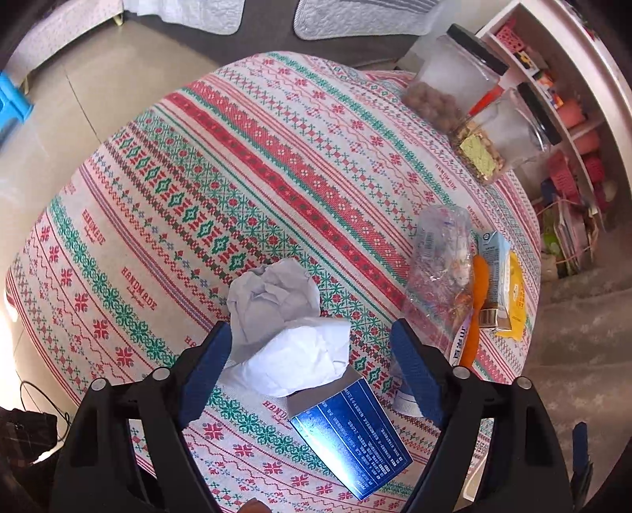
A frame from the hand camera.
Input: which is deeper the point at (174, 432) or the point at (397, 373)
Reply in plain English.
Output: The point at (397, 373) is deeper.
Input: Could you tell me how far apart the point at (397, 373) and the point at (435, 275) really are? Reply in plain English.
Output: Approximately 106 mm.
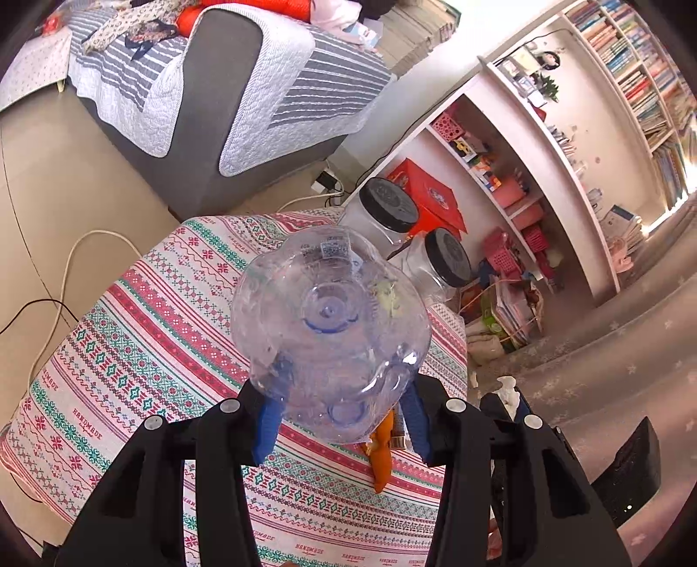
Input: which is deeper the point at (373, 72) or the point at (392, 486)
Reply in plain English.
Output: The point at (373, 72) is deeper.
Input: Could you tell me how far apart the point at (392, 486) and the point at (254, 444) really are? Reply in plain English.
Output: Approximately 364 mm.
